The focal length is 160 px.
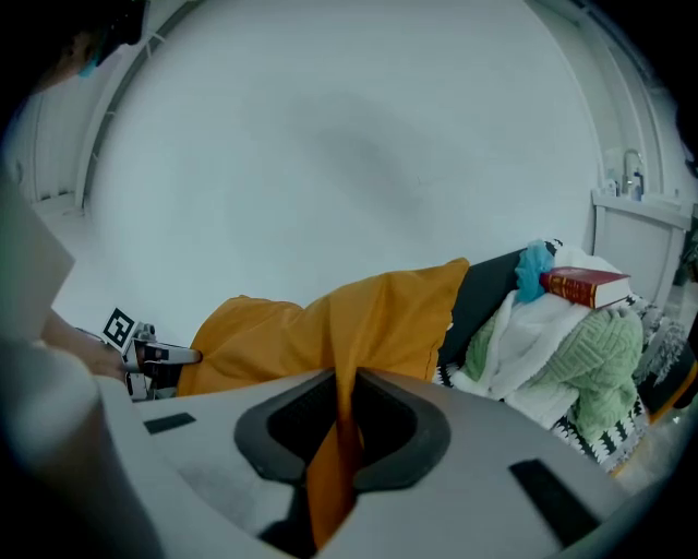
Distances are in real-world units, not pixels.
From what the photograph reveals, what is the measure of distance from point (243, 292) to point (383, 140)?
28.26 inches

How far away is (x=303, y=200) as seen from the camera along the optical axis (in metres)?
0.453

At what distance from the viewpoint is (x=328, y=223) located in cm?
47.3

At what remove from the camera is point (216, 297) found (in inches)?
24.94

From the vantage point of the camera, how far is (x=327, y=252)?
50.8cm

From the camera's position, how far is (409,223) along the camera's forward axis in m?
0.449

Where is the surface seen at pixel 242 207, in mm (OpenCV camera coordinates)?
(-364, -253, 472)

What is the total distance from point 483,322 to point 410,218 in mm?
389

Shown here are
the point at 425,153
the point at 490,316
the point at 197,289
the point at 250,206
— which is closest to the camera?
the point at 425,153

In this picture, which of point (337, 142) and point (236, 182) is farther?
point (236, 182)

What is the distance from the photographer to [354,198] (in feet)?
1.439

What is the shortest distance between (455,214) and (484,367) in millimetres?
448

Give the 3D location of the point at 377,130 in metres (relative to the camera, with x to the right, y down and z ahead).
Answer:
(0.075, -0.419, 0.356)

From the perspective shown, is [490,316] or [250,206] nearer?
[490,316]

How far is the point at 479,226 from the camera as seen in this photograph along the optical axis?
42.2 cm

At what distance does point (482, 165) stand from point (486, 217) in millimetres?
162

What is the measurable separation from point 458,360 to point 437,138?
0.692 meters

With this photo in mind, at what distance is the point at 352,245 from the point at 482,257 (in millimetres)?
428

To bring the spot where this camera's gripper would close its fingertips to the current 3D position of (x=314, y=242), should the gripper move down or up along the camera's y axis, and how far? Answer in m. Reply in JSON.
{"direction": "up", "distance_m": 0.177}

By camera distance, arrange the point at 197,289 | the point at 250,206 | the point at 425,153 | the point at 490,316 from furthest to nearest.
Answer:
the point at 197,289 → the point at 250,206 → the point at 490,316 → the point at 425,153

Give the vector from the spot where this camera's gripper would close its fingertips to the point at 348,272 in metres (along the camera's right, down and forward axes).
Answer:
(0.000, -0.086, 0.419)

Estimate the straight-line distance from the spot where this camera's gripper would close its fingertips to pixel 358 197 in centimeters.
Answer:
44.4

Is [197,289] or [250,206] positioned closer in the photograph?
[250,206]

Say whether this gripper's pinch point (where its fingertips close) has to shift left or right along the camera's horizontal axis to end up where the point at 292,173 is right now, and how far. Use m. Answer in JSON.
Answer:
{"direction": "left", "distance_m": 0.164}

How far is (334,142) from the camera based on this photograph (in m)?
0.380

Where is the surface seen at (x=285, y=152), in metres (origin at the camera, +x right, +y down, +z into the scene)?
(-0.194, -0.388, 0.397)

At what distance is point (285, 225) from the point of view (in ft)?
1.597
